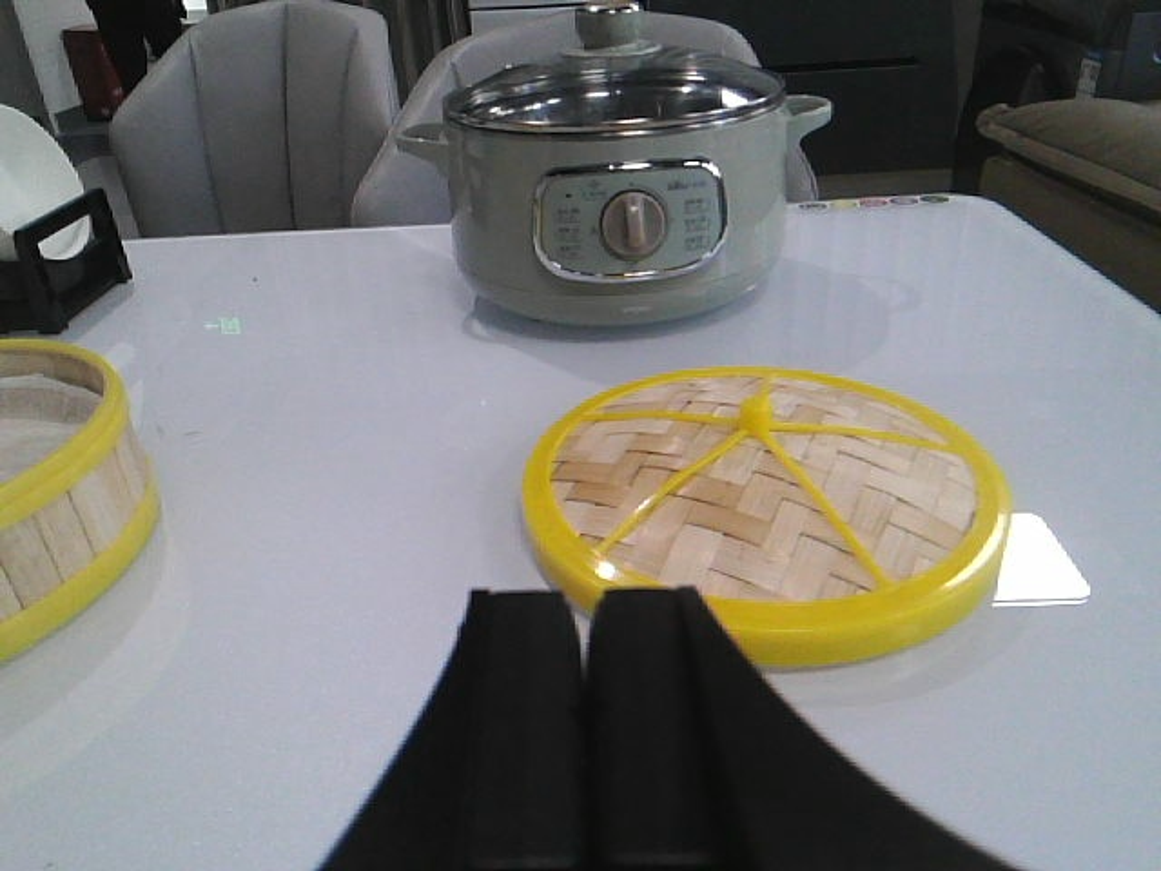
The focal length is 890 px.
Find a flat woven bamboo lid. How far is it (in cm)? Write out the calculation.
Location: (762, 514)
Edges: (527, 466), (1002, 561)
Span in pixels = √((1002 − 527)² + (561 − 466)²) = 484 px
Real span ≈ 21.1 cm
Depth = focal length × real span ÷ span in pixels = 890 × 21.1 ÷ 484 = 38.8 cm
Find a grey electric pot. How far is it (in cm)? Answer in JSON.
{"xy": [615, 182], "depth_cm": 54.0}
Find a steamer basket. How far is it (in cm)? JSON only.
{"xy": [55, 492], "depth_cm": 37.4}
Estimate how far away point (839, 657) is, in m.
0.334
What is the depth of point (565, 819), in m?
0.077
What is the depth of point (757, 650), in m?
0.334
